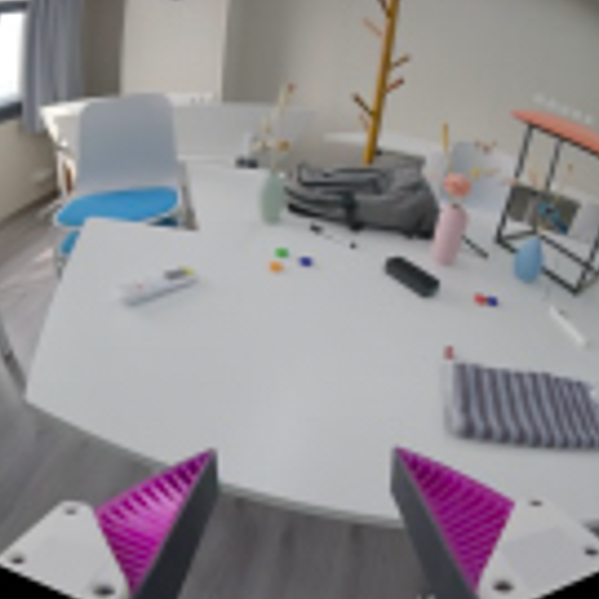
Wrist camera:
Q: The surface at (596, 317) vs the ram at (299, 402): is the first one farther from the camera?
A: Not in view.
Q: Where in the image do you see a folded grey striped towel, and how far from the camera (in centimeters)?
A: (525, 401), 55 centimetres
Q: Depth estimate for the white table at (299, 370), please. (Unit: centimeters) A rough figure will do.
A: 59 centimetres.
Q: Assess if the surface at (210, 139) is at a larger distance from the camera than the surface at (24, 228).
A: No.
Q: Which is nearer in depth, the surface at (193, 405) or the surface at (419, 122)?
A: The surface at (193, 405).
